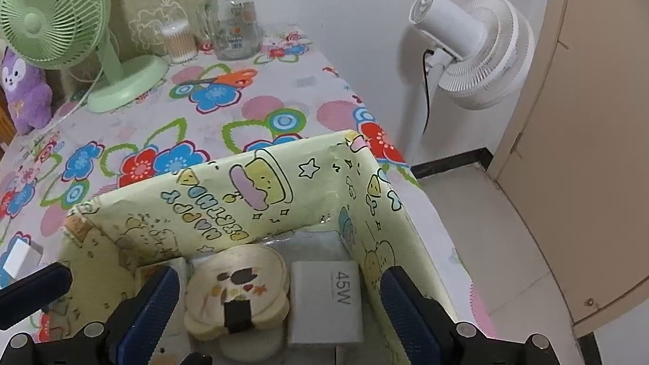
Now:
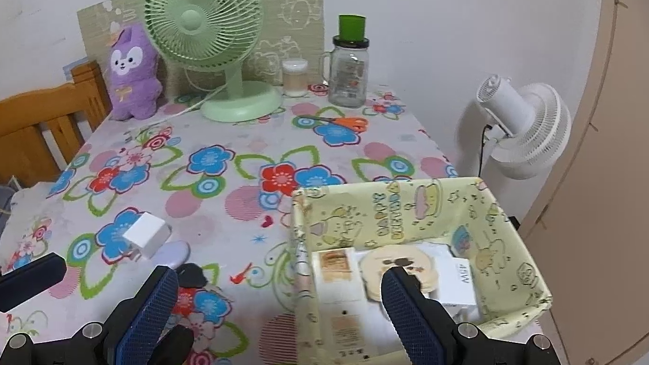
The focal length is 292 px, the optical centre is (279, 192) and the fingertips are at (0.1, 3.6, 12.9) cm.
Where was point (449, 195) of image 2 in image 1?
[298, 169]
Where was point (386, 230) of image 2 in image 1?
[215, 232]
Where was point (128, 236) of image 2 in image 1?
[6, 267]
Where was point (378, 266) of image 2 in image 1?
[209, 283]
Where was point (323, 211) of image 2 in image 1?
[114, 224]
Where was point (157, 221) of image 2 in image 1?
[24, 247]
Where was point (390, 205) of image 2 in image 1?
[196, 202]
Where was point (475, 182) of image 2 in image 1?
[346, 139]
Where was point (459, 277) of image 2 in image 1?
[334, 294]
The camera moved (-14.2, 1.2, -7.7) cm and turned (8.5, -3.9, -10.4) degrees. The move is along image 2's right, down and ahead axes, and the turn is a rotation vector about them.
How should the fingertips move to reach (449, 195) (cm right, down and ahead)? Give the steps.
In image 1: (298, 169)
Lens distortion: too large to triangulate
Depth by eye: about 24.9 cm
Right of the camera: about 16.6 cm
Down from the camera: about 0.4 cm
Offset = (right, down, depth) - fingertips = (16.6, 0.4, 24.9) - (0.1, 3.6, 12.9) = (16.5, -3.2, 12.0) cm
Is that point where the fingertips would close? no
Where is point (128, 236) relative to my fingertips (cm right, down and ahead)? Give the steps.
In image 1: (6, 267)
Lens distortion: too large to triangulate
Depth by eye: about 30.6 cm
Right of the camera: about -17.6 cm
Down from the camera: about 5.2 cm
Offset = (right, down, depth) - fingertips = (-17.6, 5.2, 30.6) - (0.1, 3.6, 12.9) = (-17.7, 1.6, 17.7) cm
Is that point where the fingertips would close? no
